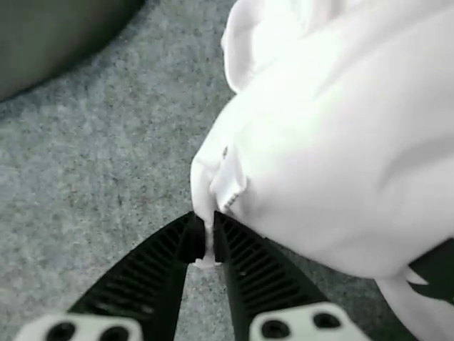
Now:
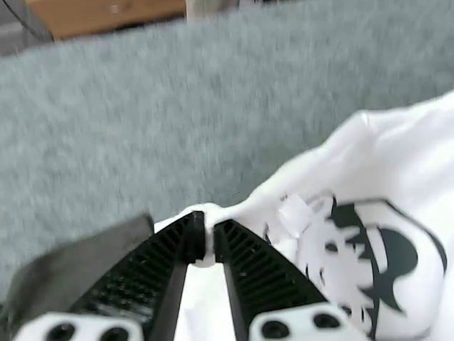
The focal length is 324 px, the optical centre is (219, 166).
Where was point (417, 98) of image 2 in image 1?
out of view
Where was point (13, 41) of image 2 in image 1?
out of view
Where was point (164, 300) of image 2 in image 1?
on the gripper
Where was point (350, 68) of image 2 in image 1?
out of view
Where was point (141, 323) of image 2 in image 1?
on the gripper
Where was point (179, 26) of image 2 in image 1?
out of view
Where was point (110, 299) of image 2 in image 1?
on the gripper
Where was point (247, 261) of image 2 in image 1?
on the gripper
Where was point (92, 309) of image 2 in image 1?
on the gripper
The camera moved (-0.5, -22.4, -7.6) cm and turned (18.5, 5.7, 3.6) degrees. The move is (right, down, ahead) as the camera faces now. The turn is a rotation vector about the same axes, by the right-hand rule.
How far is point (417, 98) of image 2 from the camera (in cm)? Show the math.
Match in image 1: out of view, so can't triangulate
Depth ≈ 24.6 cm
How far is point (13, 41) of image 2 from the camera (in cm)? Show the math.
Match in image 1: out of view, so can't triangulate
Depth ≈ 118.2 cm
